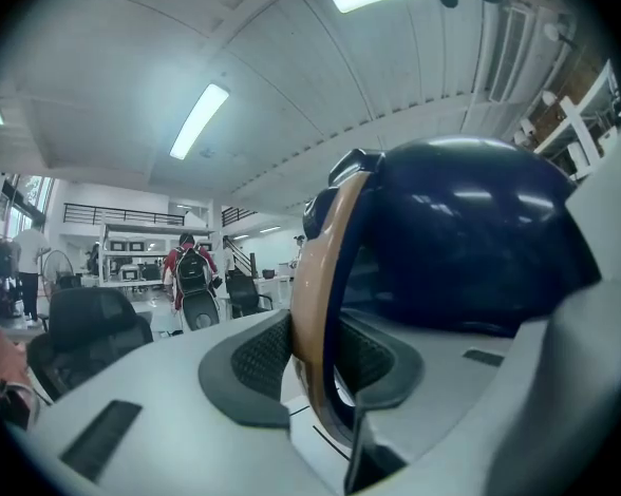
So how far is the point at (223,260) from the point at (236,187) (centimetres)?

~162.3 cm

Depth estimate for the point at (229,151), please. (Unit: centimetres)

It's about 200.5 cm away.

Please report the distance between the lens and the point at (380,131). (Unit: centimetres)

Roughly 178.2 cm from the viewpoint.

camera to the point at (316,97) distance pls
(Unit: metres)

Around 1.328 m.

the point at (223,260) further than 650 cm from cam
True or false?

False

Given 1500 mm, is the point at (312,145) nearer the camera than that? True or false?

False

